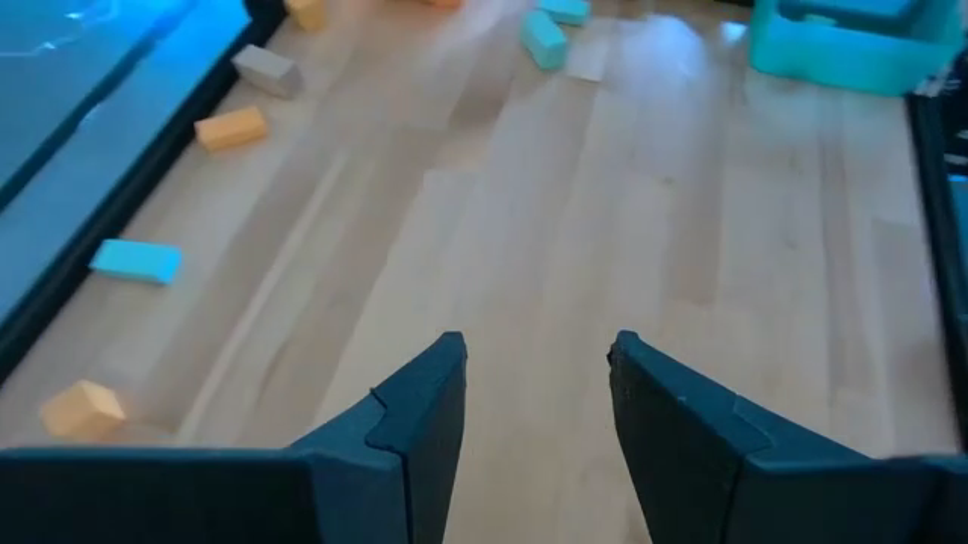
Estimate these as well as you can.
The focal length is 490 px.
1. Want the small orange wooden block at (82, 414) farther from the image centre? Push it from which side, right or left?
Right
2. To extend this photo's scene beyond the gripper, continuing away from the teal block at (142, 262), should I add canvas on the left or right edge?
Right
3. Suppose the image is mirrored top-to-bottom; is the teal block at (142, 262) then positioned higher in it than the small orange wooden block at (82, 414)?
No
